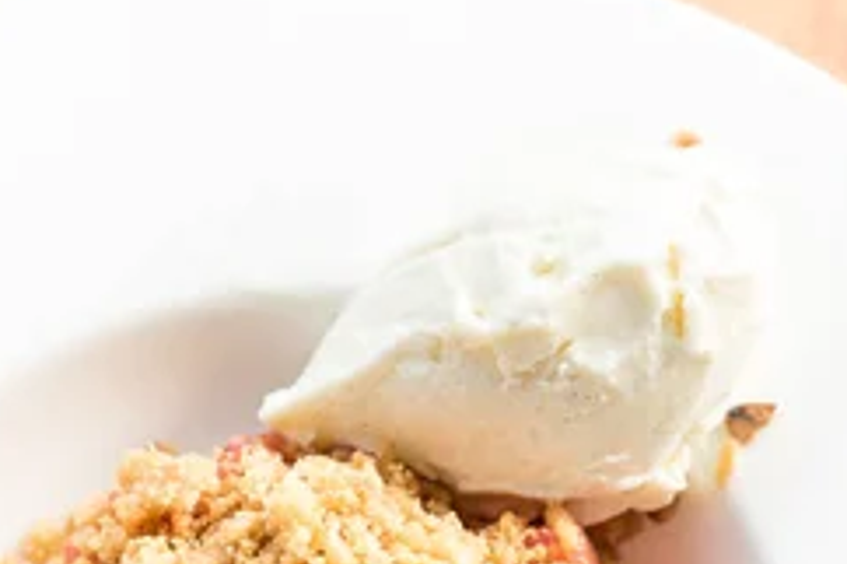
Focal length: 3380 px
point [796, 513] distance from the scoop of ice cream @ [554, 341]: 0.047 meters.
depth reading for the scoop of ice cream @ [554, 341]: 0.517 meters.
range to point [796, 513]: 0.527 meters.
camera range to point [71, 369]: 0.547 meters.
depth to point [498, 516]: 0.541 meters.
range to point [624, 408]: 0.520 meters.
